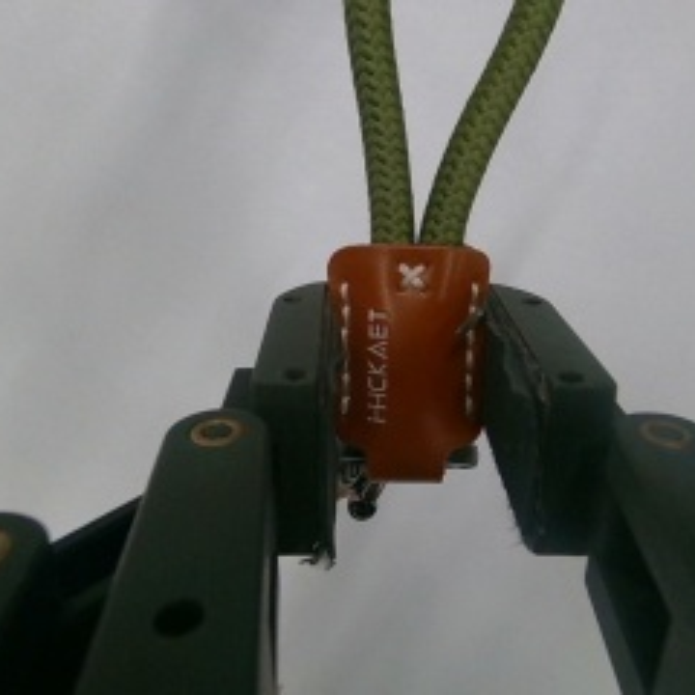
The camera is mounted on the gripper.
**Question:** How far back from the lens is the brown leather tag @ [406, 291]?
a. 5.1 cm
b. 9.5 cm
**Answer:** b. 9.5 cm

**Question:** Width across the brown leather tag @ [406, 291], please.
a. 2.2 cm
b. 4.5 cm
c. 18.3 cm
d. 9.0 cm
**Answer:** a. 2.2 cm

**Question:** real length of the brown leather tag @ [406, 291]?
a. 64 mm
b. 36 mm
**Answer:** b. 36 mm

